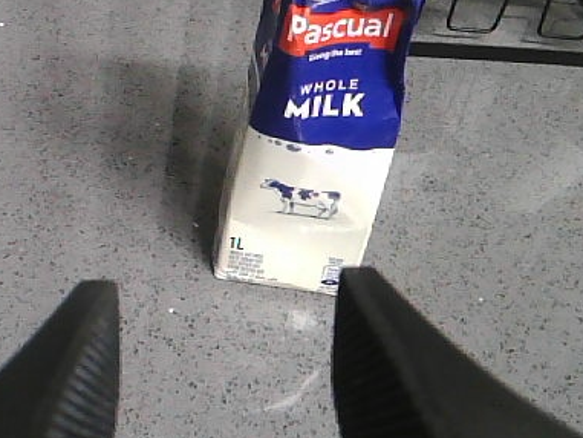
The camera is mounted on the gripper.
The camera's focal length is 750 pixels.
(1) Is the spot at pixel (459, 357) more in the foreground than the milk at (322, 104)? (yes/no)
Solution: yes
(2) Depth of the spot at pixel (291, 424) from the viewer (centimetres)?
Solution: I'd estimate 35.8 cm.
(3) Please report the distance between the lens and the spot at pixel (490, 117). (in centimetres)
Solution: The depth is 56.8 cm.
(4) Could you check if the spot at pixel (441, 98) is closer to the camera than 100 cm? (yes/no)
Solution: yes
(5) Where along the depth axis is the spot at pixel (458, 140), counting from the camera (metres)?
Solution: The depth is 0.541 m.
